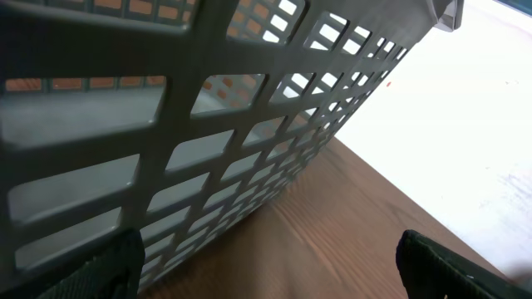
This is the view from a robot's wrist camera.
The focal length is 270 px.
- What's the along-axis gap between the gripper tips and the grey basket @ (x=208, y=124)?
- about 1.5 centimeters
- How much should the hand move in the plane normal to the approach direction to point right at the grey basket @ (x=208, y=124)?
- 1.9 centimeters left, then 4.0 centimeters up
